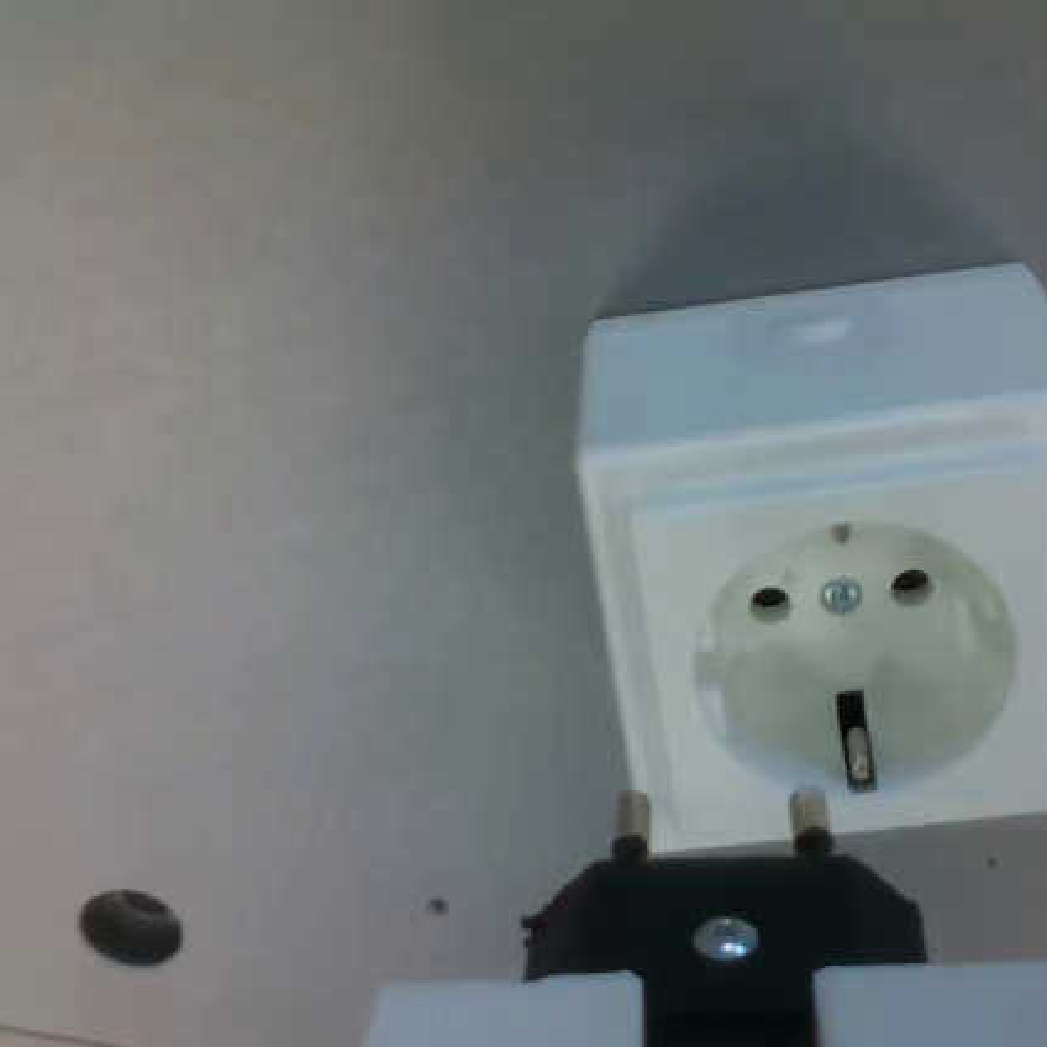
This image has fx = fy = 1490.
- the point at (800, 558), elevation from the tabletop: 3.4 cm
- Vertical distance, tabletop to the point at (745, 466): 4.8 cm
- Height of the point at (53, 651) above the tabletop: 0.0 cm
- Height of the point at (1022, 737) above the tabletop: 4.8 cm
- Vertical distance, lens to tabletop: 21.0 cm
